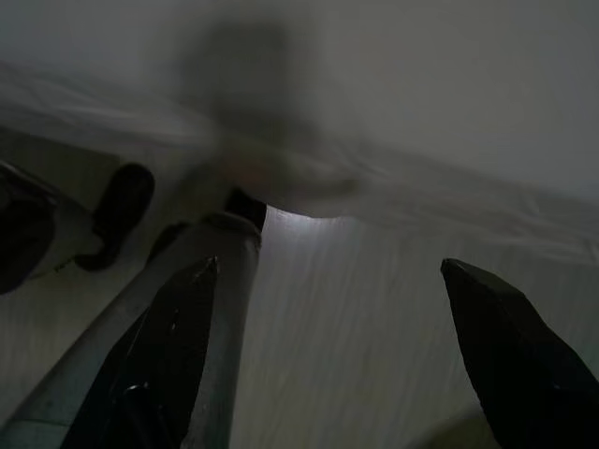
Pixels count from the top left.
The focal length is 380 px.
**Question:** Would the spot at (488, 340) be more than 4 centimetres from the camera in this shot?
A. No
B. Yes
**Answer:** B. Yes

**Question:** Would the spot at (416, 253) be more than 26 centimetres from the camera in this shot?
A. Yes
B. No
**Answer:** A. Yes

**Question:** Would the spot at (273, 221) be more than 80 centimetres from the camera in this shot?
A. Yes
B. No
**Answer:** B. No

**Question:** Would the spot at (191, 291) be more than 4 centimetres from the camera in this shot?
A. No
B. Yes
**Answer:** B. Yes

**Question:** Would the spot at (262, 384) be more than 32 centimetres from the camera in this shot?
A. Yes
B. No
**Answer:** A. Yes

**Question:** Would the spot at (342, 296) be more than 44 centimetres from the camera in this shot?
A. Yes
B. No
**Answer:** A. Yes

